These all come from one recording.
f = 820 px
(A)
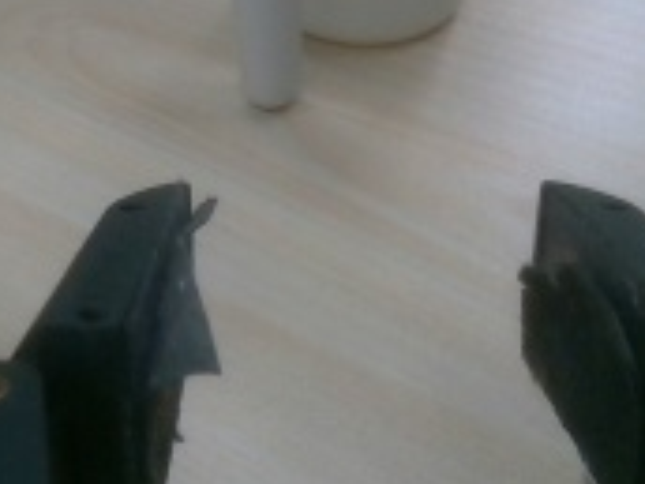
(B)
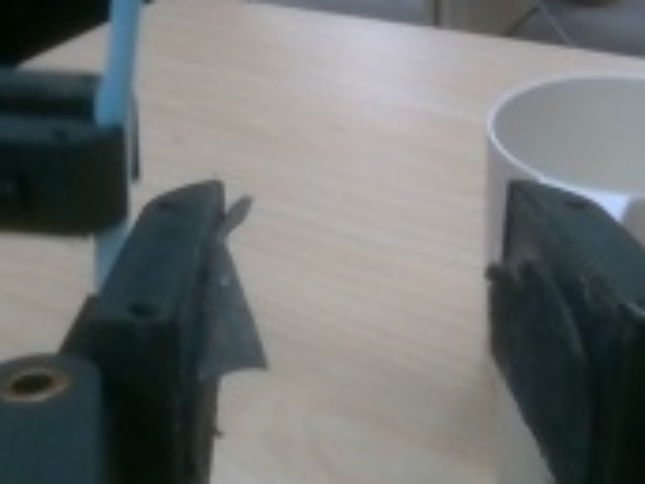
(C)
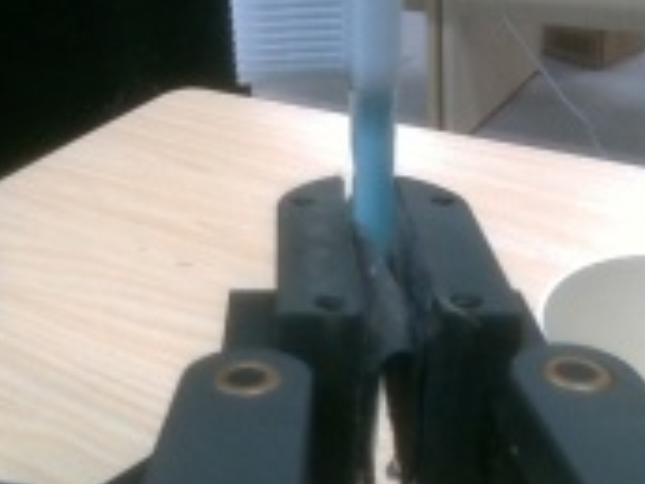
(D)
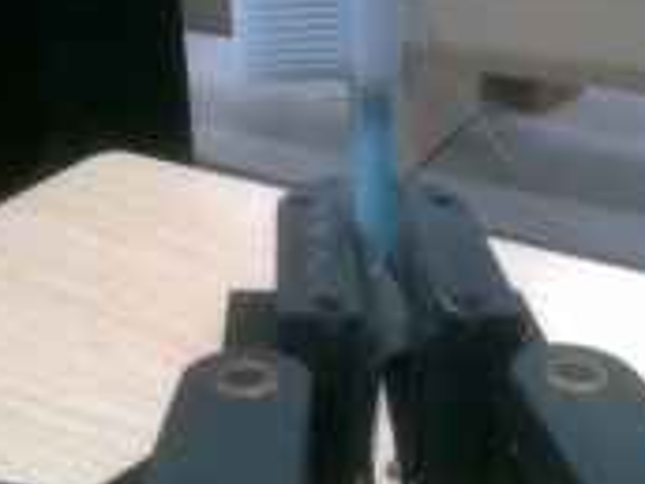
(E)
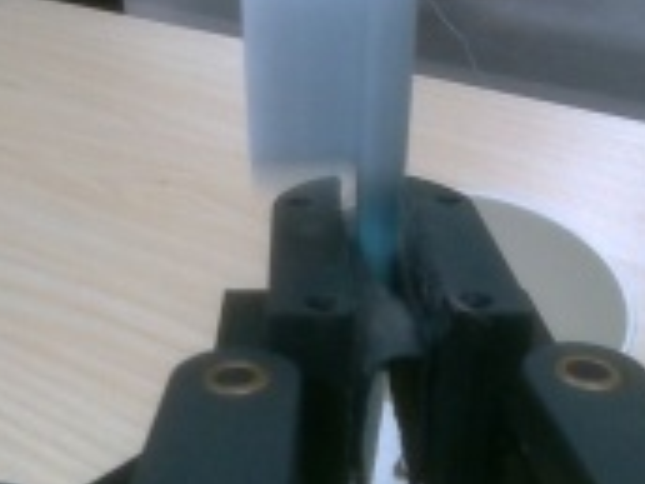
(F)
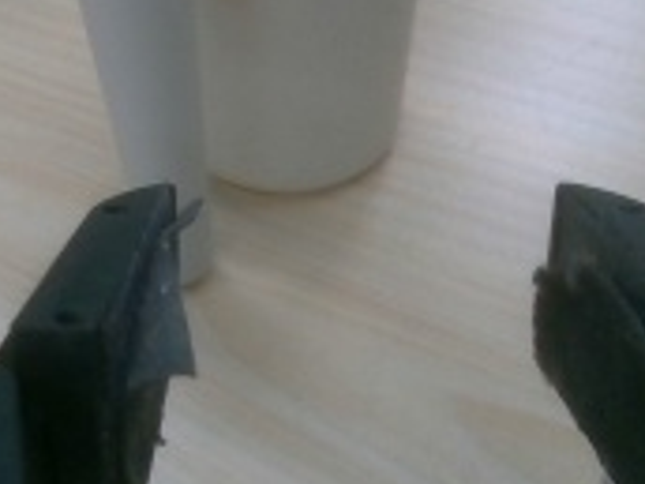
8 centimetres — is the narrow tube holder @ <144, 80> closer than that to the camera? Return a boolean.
False
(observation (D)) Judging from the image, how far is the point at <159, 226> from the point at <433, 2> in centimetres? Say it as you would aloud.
One hundred thirty-two centimetres.
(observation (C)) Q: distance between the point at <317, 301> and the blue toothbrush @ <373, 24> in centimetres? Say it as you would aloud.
Three centimetres.
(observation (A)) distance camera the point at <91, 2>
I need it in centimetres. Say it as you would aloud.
Twenty-eight centimetres.
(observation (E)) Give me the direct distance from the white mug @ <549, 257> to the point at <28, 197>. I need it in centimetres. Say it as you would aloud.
Twenty-six centimetres.
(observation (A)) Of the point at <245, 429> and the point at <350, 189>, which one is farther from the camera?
The point at <350, 189>.
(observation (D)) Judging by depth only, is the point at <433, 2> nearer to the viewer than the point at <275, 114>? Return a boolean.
True
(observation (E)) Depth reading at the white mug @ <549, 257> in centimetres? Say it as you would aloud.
Twenty centimetres.
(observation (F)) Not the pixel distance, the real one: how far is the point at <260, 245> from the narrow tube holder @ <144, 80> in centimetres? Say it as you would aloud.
Eight centimetres.
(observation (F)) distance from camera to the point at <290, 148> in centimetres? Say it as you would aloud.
Twenty-two centimetres.
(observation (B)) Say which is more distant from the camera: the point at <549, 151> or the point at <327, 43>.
The point at <327, 43>.
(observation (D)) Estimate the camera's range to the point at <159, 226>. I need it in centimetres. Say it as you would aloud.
Fifty-six centimetres.
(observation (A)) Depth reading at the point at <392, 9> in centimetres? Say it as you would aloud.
Twenty-five centimetres.
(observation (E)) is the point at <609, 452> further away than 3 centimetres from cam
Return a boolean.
True
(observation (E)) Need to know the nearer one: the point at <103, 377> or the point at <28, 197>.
The point at <103, 377>.
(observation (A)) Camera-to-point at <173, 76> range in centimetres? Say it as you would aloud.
Twenty-five centimetres.
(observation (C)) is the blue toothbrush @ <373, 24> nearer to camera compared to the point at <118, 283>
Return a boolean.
True
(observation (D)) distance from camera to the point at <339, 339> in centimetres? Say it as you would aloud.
Eight centimetres.
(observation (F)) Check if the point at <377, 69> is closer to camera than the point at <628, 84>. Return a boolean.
True
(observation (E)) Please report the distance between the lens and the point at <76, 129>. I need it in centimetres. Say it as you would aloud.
Forty-two centimetres.
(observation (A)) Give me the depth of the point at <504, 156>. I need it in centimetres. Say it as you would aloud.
Twenty-three centimetres.
